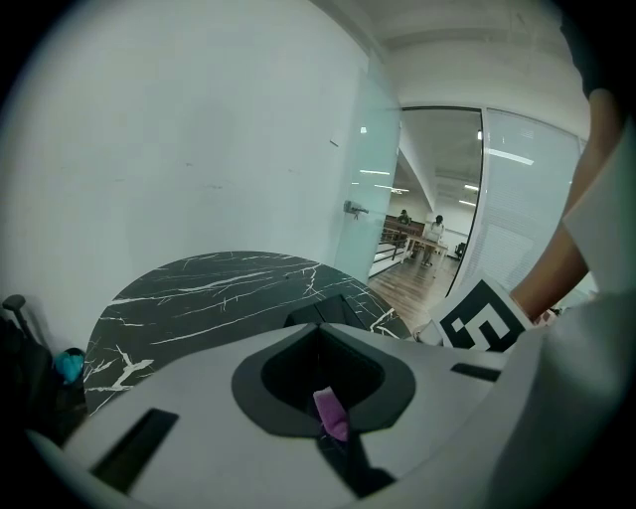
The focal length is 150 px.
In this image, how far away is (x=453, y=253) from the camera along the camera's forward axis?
3.817 metres

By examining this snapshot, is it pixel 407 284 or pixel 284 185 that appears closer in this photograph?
pixel 284 185

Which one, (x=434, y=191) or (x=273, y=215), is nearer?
(x=273, y=215)

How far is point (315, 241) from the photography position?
1.005 m

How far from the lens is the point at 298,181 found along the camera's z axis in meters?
0.786

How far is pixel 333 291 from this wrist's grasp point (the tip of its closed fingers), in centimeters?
39.0

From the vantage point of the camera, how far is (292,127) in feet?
2.117

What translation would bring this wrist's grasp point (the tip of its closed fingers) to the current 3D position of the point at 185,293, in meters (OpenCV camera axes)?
(-0.355, 0.055, 0.204)

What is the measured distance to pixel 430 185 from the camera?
352.4 cm

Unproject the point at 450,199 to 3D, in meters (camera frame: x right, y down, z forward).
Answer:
(4.232, -1.692, 3.679)

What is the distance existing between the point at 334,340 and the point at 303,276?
1.542 feet

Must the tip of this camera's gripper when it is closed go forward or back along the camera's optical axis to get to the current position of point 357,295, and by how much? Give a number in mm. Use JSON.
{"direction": "forward", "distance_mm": 376}

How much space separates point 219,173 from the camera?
51.7cm

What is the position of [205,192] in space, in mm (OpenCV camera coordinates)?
(-454, -245, 504)

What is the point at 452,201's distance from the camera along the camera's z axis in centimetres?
365.6

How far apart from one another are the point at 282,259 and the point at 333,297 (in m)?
0.435

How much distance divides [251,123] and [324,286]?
2.507 ft

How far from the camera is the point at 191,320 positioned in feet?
0.818

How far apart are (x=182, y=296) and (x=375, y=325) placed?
0.506m

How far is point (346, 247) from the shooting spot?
47.43 inches

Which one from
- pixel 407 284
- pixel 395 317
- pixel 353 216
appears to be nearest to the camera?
pixel 395 317

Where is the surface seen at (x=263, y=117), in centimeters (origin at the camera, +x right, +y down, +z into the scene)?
(-24.7, -62.9, 53.8)

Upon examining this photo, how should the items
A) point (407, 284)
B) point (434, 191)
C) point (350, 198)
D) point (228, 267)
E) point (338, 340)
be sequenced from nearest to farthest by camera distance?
point (338, 340) → point (228, 267) → point (350, 198) → point (407, 284) → point (434, 191)

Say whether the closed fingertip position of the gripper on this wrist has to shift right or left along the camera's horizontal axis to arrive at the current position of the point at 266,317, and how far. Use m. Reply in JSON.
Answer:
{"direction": "left", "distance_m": 0.125}

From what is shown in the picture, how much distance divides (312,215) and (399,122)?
5.083ft

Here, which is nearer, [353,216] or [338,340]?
[338,340]

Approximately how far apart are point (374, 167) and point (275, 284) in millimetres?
1275
